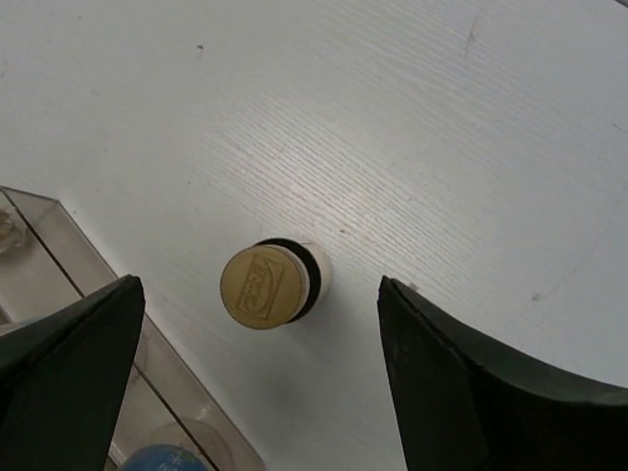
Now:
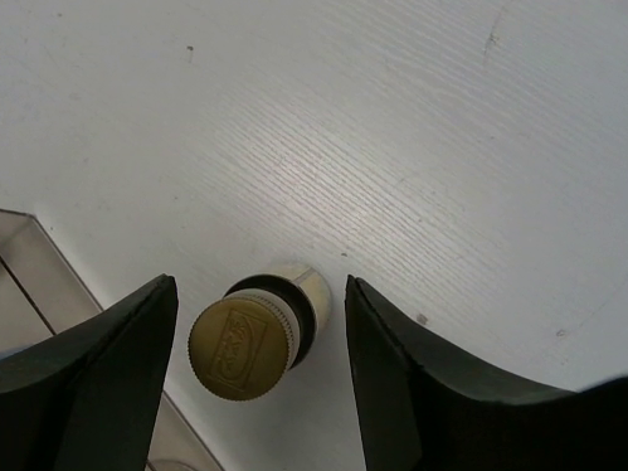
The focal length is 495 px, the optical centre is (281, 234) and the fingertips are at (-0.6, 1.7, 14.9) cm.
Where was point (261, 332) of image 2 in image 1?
[279, 274]
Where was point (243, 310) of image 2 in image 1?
[265, 255]
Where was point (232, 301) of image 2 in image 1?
[255, 250]
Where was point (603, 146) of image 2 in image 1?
[571, 131]
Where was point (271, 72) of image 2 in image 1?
[273, 68]
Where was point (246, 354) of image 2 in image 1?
[267, 291]
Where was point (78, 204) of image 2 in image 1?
[100, 190]
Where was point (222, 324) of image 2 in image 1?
[247, 268]
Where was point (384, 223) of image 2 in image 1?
[378, 202]
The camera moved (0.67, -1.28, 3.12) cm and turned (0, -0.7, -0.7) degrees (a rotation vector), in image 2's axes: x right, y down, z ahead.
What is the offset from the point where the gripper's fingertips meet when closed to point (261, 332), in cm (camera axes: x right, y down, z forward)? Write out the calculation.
In image 1: (279, 274)
Lens distortion: small
Corrected for the turn = (279, 274) rotated by (0, 0.7, 0.7) degrees = (285, 274)
Disparity in y = 274 - 332 = -58 px
Pixels from centre = 274 - 234 = 40 px
Depth = (focal length * move down - pixels from centre * move ahead) / disparity = (495 * (-1.28) - 40 * 3.12) / (-58) = (-633.6 - 124.8) / (-58) = -758.4 / (-58) = 13.1 cm
Right of the camera = (x - centre x) * depth / focal length = (261 - 281) * 13.1 / 495 = -0.5 cm
Down from the camera = (y - centre y) * depth / focal length = (332 - 234) * 13.1 / 495 = 2.6 cm
Offset = (right, down, depth) - fingertips = (-0.5, 2.6, 13.1) - (-0.6, 1.7, 14.9) = (0.1, 0.9, -1.8) cm
Between the fingers? yes
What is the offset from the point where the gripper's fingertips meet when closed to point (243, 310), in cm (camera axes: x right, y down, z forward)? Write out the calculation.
In image 1: (265, 255)
Lens distortion: small
Corrected for the turn = (265, 255) rotated by (0, 0.7, 0.7) degrees = (271, 255)
Disparity in y = 255 - 310 = -55 px
Pixels from centre = 255 - 234 = 21 px
Depth = (focal length * move down - pixels from centre * move ahead) / disparity = (495 * (-1.28) - 21 * 3.12) / (-55) = (-633.6 - 65.52) / (-55) = -699.12 / (-55) = 12.7 cm
Right of the camera = (x - centre x) * depth / focal length = (243 - 281) * 12.7 / 495 = -1.0 cm
Down from the camera = (y - centre y) * depth / focal length = (310 - 234) * 12.7 / 495 = 1.9 cm
Offset = (right, down, depth) - fingertips = (-1.0, 1.9, 12.7) - (-0.6, 1.7, 14.9) = (-0.4, 0.2, -2.2) cm
Between the fingers? maybe
